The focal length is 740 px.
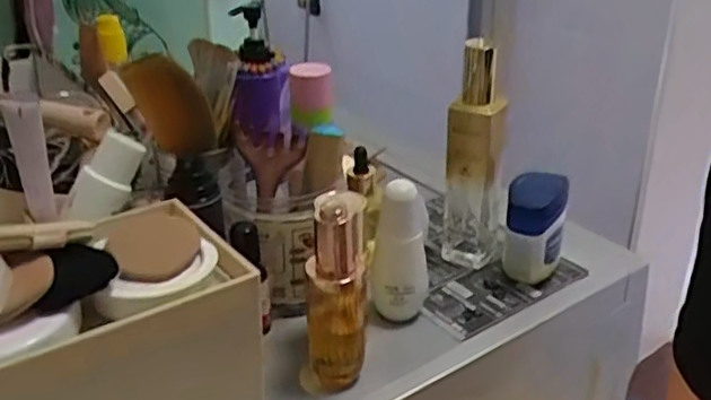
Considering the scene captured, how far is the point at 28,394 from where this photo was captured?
0.343 meters

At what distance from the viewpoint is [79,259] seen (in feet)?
1.239

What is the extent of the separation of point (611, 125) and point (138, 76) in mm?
1285

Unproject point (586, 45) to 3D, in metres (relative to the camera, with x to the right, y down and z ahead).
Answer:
(0.475, -0.317, 1.516)

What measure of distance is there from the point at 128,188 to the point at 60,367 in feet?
0.569

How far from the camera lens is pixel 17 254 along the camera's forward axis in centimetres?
36.4

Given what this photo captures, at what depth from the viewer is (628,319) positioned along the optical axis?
2.115ft

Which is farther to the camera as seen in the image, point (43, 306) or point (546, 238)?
point (546, 238)

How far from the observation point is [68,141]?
63.9 centimetres

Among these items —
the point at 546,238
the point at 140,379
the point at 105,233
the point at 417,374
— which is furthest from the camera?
the point at 546,238

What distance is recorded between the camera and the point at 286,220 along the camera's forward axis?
53.4 cm

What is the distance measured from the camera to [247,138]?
584 mm

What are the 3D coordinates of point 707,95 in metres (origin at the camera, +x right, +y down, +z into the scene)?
(0.679, -0.202, 1.423)

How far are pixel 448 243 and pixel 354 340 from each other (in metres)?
0.180

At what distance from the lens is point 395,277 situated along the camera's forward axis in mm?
539

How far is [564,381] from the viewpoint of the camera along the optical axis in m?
0.612

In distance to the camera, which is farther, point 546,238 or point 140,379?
point 546,238

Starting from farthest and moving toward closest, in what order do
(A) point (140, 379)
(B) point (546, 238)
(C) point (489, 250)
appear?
(C) point (489, 250) > (B) point (546, 238) > (A) point (140, 379)

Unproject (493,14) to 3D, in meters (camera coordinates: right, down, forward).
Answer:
(0.310, -0.417, 1.655)

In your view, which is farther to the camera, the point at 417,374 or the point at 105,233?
the point at 417,374

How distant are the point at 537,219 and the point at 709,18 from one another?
1.041m

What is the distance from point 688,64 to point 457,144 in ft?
3.331

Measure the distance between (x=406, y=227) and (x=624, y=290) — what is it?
214 mm
